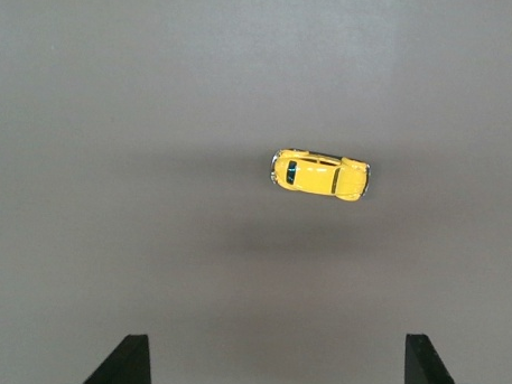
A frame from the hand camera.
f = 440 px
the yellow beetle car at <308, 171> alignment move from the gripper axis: 0.5 inches to the right; 1.7 inches up
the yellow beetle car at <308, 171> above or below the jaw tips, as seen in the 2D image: above
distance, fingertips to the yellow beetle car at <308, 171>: 12.8 inches
